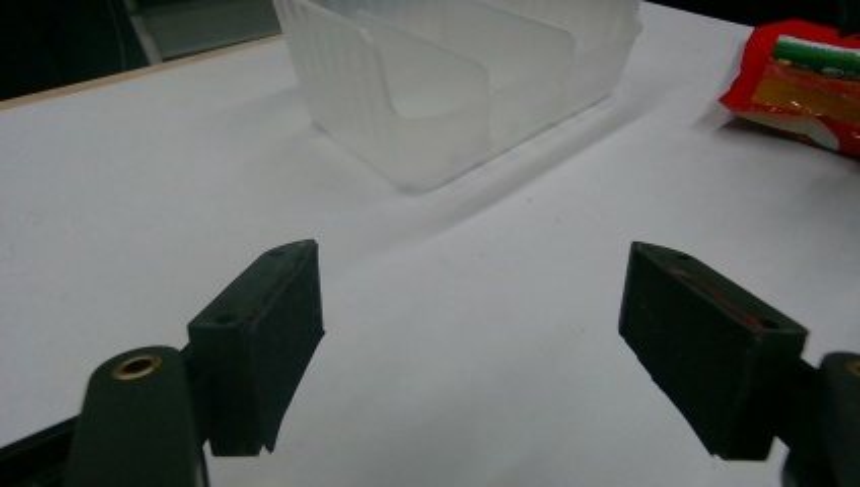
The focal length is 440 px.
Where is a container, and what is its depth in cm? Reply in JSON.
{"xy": [457, 82], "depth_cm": 25.8}
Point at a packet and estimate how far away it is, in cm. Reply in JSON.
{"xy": [802, 86], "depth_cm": 31.5}
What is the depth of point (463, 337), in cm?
19.2
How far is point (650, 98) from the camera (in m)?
0.346
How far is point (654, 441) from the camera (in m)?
0.159
